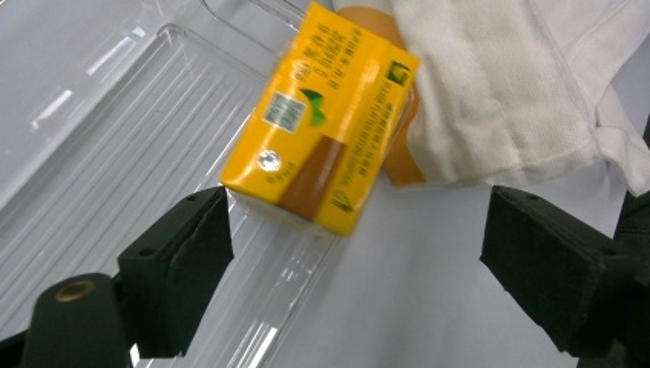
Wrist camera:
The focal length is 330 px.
the surface at (382, 111)–the surface at (626, 177) distance:
160 mm.
camera-to-surface at (626, 177) distance:
183 mm.
nearest pick (the surface at (313, 213), the surface at (190, 256)):
The surface at (190, 256).
the surface at (187, 32) depth value:
218 mm.
the surface at (190, 256) distance from the surface at (187, 32):
195 mm.
range delta the surface at (273, 23) minus the surface at (382, 111):
113 mm.
